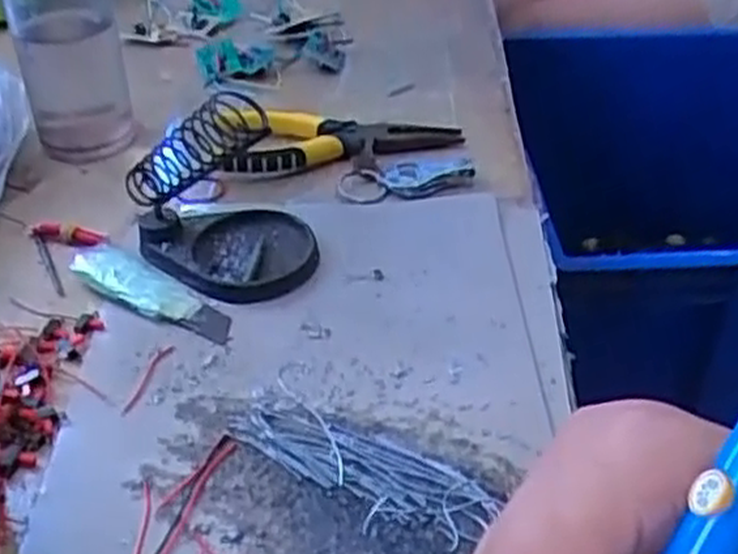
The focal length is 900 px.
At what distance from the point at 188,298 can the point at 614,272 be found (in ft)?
0.936

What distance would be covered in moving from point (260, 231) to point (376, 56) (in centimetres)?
22.8

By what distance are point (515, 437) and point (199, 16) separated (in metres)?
0.510

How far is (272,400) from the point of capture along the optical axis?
0.395 m

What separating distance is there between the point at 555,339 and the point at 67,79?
0.349 meters

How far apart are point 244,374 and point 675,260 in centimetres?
31.3

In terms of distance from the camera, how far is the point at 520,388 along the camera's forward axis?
397mm

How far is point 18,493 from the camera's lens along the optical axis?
359 mm

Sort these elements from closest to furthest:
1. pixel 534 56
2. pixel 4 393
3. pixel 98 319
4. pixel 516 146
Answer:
1. pixel 4 393
2. pixel 98 319
3. pixel 516 146
4. pixel 534 56

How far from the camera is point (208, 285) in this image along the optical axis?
0.454 m

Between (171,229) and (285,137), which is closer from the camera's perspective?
(171,229)

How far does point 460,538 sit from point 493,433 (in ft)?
0.186

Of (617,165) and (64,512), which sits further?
(617,165)

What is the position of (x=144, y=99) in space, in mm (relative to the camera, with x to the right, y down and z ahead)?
(-156, -123, 618)

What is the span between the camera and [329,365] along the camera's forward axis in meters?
0.412

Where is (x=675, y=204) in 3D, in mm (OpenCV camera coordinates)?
(335, -79, 988)

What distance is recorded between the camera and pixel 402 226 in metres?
0.500

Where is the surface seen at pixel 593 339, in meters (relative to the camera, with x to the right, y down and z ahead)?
(0.155, 0.043, 0.621)

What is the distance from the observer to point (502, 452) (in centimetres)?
36.6

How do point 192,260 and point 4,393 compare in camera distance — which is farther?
point 192,260

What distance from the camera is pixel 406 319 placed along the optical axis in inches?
17.25

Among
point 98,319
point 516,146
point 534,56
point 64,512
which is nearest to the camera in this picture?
point 64,512

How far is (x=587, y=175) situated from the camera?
3.082 feet
